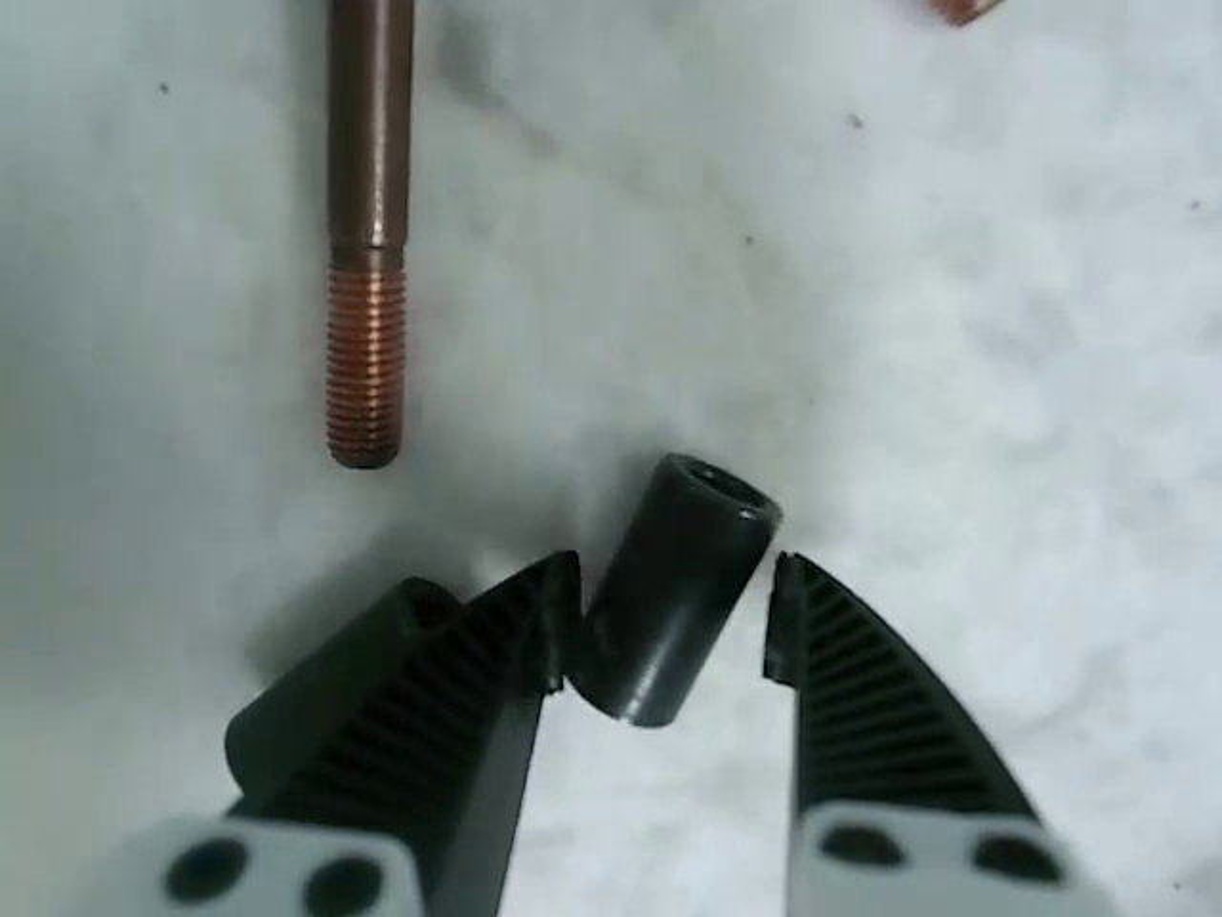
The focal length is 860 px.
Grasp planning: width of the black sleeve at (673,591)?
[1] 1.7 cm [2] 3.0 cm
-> [1] 1.7 cm
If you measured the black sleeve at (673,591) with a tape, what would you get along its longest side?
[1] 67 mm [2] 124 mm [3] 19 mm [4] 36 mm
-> [4] 36 mm
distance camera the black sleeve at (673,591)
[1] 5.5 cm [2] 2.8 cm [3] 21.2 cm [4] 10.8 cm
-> [4] 10.8 cm
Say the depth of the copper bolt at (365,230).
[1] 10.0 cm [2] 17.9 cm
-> [1] 10.0 cm
